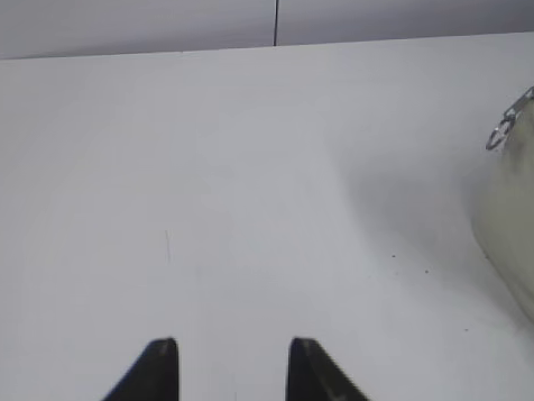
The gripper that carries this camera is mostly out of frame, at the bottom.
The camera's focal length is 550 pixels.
> how much left or right till im lined up with the bag seen at [533, 227]
Round it.
Right: 22 cm
> Question for the scene: gripper goes 10 cm ahead in its facing direction — is the bag seen at [533, 227] still beyond it? Reply YES or NO.
YES
